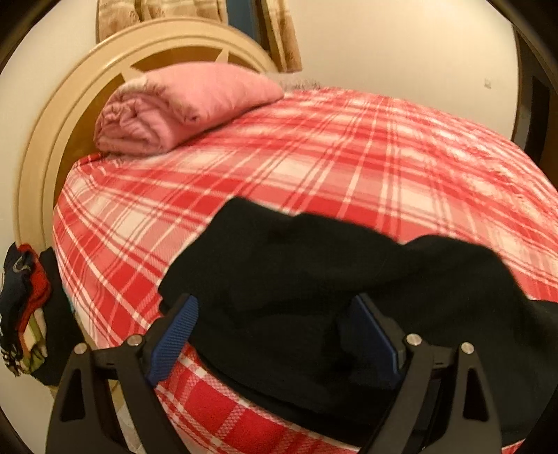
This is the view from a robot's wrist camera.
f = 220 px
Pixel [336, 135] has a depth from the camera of 37.6 centimeters.
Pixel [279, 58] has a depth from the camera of 123.1 centimeters.
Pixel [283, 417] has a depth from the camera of 9.8 centimeters.
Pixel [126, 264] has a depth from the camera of 20.5 centimeters.
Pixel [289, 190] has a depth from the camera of 24.2 centimeters.
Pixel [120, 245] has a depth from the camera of 22.8 centimeters.
